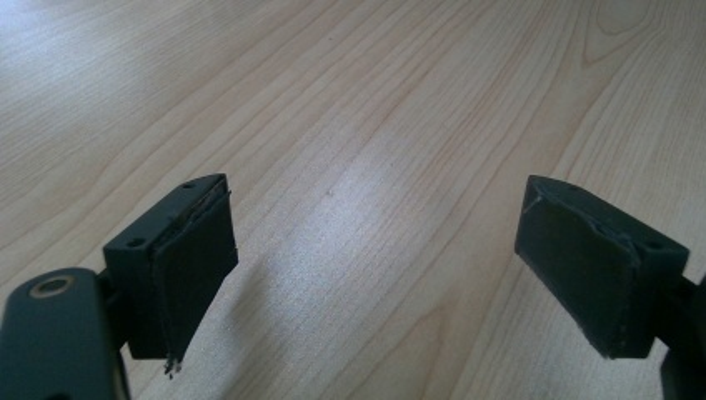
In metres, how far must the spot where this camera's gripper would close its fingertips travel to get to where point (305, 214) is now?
0.032

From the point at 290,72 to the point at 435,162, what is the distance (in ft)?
0.250

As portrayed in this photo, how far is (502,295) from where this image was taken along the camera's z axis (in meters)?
0.117

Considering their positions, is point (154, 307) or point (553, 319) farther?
point (553, 319)

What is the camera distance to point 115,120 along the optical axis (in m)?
0.146

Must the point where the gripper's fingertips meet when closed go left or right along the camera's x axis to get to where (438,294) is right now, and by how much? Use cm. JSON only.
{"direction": "right", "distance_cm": 1.8}

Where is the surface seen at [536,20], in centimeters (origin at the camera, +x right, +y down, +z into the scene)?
(9.5, -9.2, 18.5)

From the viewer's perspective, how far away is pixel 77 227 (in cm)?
12.3

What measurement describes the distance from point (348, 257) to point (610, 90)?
0.142 meters

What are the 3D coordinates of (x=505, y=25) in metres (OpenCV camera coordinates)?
(0.077, -0.088, 0.182)

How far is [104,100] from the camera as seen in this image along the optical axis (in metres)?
0.151

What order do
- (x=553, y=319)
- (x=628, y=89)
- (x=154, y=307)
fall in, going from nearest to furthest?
(x=154, y=307) → (x=553, y=319) → (x=628, y=89)

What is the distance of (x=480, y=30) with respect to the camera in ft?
0.589

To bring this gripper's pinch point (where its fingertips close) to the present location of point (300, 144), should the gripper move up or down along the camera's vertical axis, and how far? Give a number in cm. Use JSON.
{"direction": "up", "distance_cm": 2.4}

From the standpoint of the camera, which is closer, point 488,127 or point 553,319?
point 553,319

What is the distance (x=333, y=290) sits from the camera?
11.6 cm

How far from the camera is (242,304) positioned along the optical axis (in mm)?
113

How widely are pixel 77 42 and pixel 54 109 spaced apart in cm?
4.1

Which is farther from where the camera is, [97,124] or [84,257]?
[97,124]

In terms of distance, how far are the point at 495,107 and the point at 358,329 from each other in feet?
0.357

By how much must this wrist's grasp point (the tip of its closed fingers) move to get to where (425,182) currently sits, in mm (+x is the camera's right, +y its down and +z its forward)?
(17, -9, 25)

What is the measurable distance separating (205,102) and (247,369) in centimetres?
10.6

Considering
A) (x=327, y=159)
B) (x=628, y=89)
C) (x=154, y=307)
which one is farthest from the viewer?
(x=628, y=89)

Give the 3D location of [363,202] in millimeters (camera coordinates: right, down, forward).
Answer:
(4, 1, 132)

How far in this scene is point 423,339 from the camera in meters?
0.110

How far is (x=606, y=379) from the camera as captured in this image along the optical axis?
106 mm

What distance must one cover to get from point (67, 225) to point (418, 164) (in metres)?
0.127
